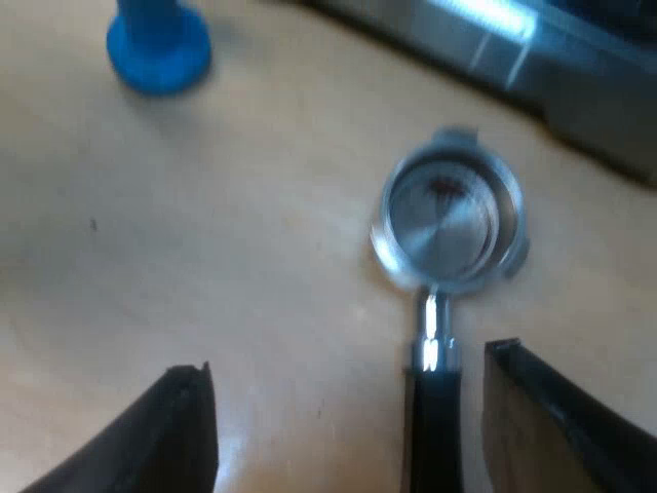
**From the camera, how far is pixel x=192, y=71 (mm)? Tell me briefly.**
Estimated at 313 millimeters.

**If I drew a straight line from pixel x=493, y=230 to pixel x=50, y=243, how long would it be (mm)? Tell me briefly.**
It comes to 201 millimeters.

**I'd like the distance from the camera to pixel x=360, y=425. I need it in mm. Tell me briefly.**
It's roughly 287 millimeters from the lens.

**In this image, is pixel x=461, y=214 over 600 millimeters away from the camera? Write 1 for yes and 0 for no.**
0

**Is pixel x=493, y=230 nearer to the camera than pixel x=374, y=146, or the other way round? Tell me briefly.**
Closer: pixel x=493, y=230

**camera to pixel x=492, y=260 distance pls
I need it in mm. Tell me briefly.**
Pixel x=492, y=260 sits about 257 millimeters away.

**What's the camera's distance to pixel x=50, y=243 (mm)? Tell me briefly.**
Pixel x=50, y=243 sits about 295 millimeters away.

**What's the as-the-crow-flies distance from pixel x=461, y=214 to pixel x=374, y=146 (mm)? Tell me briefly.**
Approximately 78 millimeters.

